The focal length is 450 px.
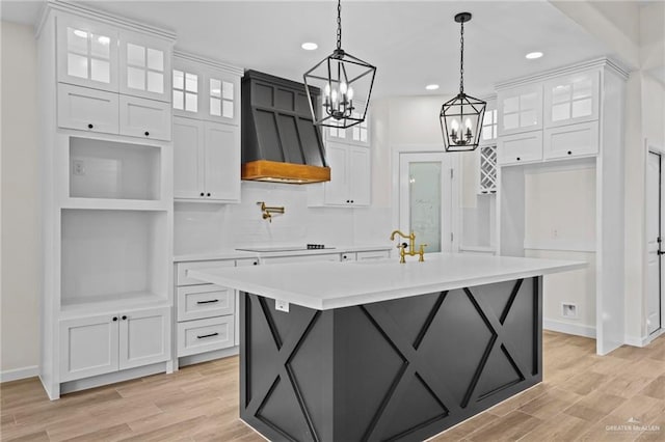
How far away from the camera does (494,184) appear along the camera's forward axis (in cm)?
562

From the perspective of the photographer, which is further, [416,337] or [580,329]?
[580,329]

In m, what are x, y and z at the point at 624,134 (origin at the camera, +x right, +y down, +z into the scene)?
(2.97, -0.88, 4.61)

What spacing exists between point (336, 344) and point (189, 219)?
2866 millimetres

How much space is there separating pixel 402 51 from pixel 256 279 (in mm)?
2903

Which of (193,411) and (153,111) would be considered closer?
(193,411)

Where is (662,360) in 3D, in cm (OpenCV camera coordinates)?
(296, 125, 407)

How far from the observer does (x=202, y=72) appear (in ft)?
14.2

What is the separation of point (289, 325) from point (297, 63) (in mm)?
2970

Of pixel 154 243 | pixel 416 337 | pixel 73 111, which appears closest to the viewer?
pixel 416 337

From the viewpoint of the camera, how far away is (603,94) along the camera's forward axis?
14.1 ft

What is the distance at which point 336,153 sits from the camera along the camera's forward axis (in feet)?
18.3

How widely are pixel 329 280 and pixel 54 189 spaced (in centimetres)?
220

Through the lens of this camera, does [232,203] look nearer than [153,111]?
No

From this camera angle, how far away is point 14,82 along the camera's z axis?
3.58 meters

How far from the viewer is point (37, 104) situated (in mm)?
3654

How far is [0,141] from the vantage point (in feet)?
11.5

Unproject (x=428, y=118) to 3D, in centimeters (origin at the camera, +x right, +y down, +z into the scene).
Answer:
(124, -133, 587)

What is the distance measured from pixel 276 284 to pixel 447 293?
3.70 feet

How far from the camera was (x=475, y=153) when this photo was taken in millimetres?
5816

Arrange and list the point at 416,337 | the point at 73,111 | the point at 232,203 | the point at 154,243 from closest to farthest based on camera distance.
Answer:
the point at 416,337
the point at 73,111
the point at 154,243
the point at 232,203

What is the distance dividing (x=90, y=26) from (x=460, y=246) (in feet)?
15.1

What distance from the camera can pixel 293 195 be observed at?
17.7 ft
